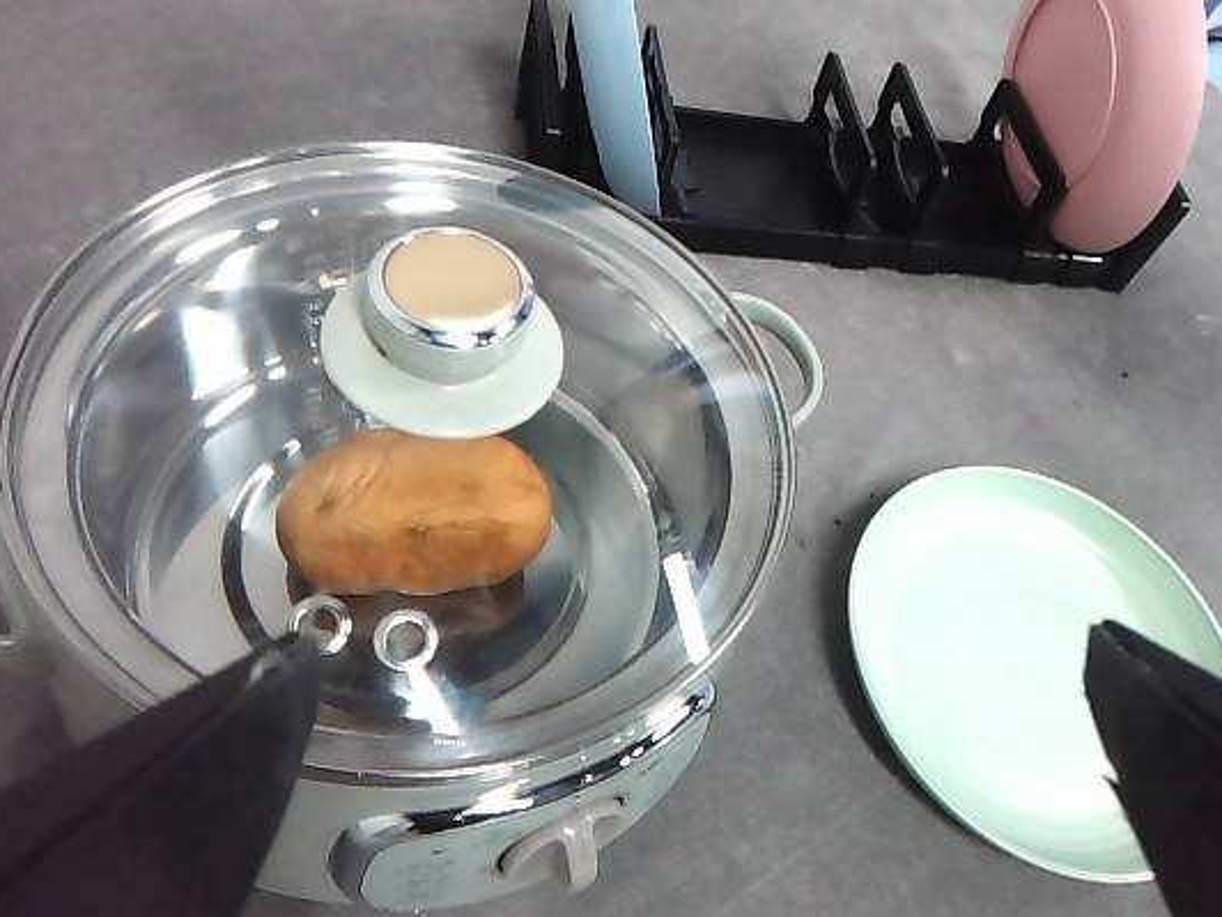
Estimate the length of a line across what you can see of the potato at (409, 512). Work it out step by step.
Actual span ≈ 9.2 cm
Opposite edges: (279, 512), (550, 512)
Apparent span = 550 - 279 = 271 px
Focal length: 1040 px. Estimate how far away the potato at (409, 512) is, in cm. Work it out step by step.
Distance = focal length * actual span / apparent span = 1040 * 9.2 / 271 = 35.3 cm
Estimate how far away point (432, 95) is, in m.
0.647
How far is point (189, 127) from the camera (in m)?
0.573
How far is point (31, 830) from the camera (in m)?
0.073
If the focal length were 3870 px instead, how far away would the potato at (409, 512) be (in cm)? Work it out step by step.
Distance = focal length * actual span / apparent span = 3870 * 9.2 / 271 = 131.4 cm
